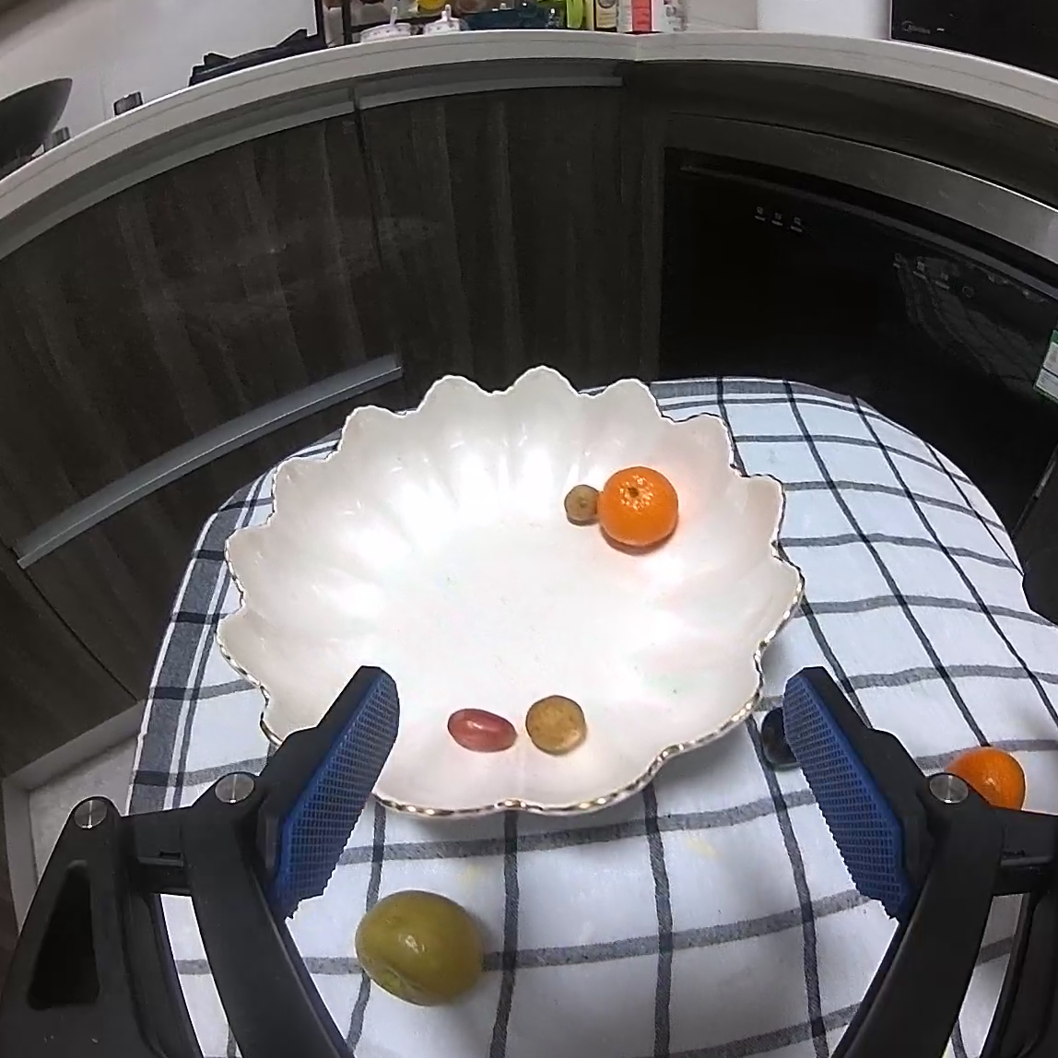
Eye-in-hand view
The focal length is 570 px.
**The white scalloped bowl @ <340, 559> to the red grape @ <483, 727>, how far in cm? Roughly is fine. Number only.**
14

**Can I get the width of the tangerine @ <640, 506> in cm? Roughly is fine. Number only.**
5

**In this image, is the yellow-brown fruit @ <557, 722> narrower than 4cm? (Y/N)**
Y

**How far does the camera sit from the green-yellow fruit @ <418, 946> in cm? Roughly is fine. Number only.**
15

